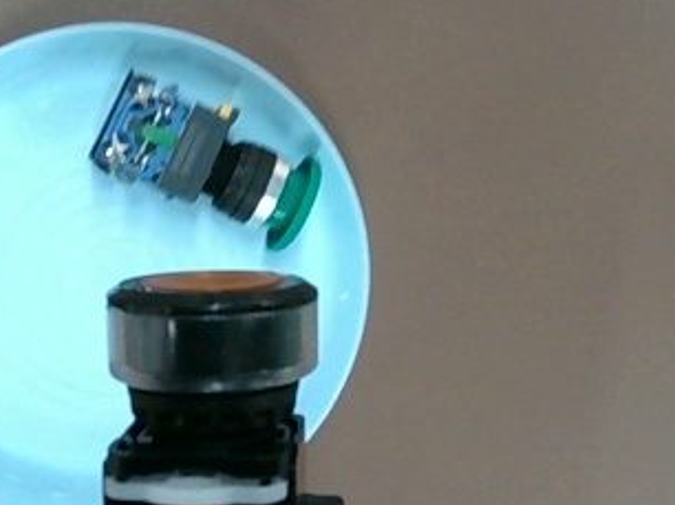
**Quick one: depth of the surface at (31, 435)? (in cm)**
It's roughly 30.6 centimeters from the lens.

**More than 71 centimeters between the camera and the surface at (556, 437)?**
No.

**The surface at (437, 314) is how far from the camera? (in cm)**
Close to 35.8 centimeters.

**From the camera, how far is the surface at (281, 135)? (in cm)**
Close to 31.3 centimeters.

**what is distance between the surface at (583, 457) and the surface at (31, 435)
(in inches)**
The distance is about 9.3 inches.

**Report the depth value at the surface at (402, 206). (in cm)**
Around 34.7 centimeters.

